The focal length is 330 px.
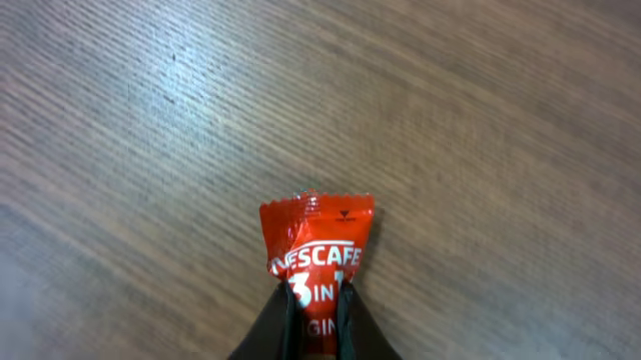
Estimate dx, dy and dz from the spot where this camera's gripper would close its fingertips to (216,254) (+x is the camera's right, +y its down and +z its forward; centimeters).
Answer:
(-3.2, -1.1, 0.9)

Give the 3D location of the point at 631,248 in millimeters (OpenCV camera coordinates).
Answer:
(94, 21, 96)

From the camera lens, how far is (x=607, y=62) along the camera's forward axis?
0.335 feet

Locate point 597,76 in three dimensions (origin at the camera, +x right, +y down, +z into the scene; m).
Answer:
(0.089, -0.033, 0.102)

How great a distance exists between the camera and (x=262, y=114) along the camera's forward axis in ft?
0.35

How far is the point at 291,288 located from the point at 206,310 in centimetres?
3.6

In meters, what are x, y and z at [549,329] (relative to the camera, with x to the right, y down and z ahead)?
(0.069, 0.045, 0.096)

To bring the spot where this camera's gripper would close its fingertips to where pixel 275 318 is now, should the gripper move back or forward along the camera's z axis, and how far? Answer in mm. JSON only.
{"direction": "back", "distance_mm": 25}

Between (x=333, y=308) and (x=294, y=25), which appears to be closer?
(x=333, y=308)

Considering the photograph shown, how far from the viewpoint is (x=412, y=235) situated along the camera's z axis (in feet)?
0.33

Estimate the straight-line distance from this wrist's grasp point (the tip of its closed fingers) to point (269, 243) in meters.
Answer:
0.02

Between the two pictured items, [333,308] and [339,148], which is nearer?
[333,308]

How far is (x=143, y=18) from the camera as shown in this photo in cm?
11.3

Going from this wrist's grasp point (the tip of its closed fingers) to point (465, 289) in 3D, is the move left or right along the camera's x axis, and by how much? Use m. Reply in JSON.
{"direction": "right", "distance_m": 0.045}

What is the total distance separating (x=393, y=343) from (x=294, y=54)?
97 mm

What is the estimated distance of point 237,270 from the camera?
0.337 feet

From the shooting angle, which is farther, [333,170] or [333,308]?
[333,170]

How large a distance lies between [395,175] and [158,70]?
0.287 feet

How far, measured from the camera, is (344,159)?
0.10 meters

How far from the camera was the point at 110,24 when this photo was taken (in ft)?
0.37

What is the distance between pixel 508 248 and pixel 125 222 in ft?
0.40

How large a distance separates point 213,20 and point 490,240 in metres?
0.12

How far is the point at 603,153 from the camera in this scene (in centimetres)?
10.0

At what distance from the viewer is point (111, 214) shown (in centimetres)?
10.7

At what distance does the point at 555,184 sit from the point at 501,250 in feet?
0.09
